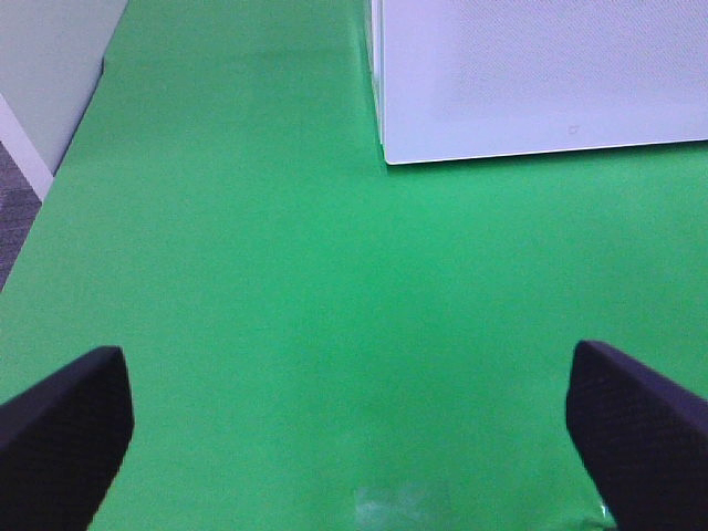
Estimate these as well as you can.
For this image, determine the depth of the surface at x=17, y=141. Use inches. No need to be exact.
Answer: About 22 inches.
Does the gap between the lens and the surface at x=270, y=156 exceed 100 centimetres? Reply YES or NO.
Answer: NO.
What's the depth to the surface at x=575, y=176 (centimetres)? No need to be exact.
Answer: About 53 centimetres.
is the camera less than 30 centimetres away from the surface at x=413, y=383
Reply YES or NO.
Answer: NO.
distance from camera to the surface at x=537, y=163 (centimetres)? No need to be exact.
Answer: About 55 centimetres.
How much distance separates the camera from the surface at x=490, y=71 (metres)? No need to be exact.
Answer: About 0.47 metres.
